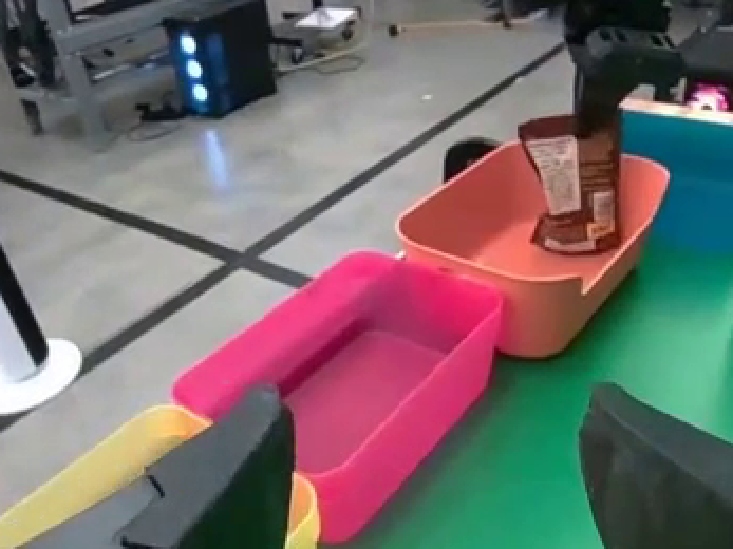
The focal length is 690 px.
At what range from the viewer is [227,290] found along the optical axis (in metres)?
2.201

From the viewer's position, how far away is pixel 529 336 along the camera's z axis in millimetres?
467

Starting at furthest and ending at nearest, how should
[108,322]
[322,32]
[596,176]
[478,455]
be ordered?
[322,32] → [108,322] → [596,176] → [478,455]

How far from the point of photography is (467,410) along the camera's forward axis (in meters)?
0.448

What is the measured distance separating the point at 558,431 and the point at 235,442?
0.376 metres

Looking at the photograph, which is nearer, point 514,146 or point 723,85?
point 514,146

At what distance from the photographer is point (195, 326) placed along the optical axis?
6.743ft

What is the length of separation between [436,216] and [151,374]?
151.5 cm

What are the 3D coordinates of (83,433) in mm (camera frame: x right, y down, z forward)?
(-707, 399, 1694)

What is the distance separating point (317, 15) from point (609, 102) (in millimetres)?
4312

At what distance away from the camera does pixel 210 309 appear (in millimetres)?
2115

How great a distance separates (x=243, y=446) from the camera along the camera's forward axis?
81 mm

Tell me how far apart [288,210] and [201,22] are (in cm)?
130.9

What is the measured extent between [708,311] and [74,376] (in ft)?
5.804

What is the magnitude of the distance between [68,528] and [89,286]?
95.80 inches

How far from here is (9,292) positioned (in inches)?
70.54

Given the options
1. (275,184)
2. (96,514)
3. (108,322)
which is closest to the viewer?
(96,514)

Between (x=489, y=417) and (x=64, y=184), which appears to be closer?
(x=489, y=417)

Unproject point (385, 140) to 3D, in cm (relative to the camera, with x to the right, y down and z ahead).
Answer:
(8.6, -60.5, 313.2)

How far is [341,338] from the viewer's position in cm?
51.0

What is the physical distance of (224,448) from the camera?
8.0 centimetres

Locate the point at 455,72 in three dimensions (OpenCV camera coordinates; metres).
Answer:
(0.494, -1.120, 3.853)

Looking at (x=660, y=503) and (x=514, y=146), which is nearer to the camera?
(x=660, y=503)
